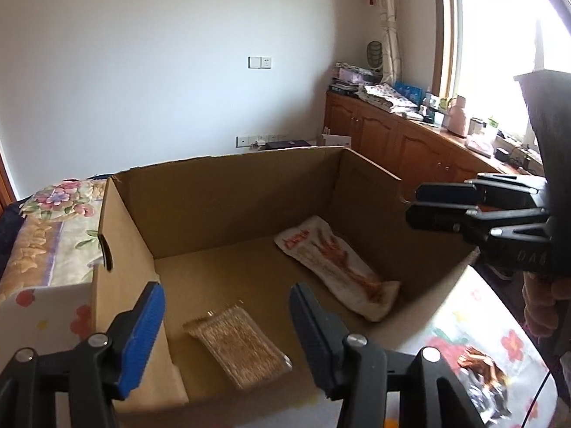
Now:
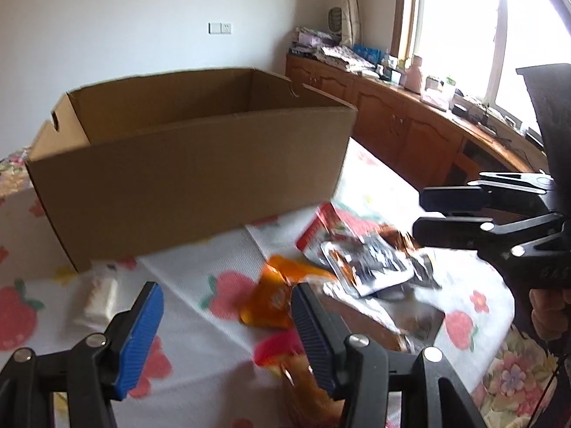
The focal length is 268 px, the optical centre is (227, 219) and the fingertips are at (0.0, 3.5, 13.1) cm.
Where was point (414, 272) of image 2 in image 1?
[495, 408]
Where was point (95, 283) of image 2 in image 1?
out of view
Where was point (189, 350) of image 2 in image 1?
out of view
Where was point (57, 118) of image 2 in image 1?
[107, 243]
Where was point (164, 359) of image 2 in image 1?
out of view
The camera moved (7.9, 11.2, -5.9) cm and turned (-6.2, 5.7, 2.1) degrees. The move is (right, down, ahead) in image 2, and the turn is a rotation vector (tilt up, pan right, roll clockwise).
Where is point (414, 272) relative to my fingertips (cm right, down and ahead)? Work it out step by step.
Match in image 1: (495, 408)
Lens distortion: too large to triangulate
Depth ≈ 20.9 cm
Right of the camera ≈ 18.1 cm
Down from the camera ≈ 5.2 cm
Offset = (right, down, depth) - fingertips = (18.1, 5.2, 20.9) - (0.0, 3.5, 13.1) = (18.1, 1.7, 7.8) cm
Would the fingertips close on that exact spot? no
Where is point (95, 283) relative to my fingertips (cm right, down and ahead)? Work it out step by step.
Match in image 1: out of view, so can't triangulate
Depth ≈ 20.2 cm
Right of the camera ≈ -11.1 cm
Down from the camera ≈ 5.5 cm
Offset = (right, down, depth) - fingertips = (-11.1, 5.5, 20.2) - (0.0, 3.5, 13.1) = (-11.1, 2.0, 7.1) cm
Would the fingertips close on that exact spot? no
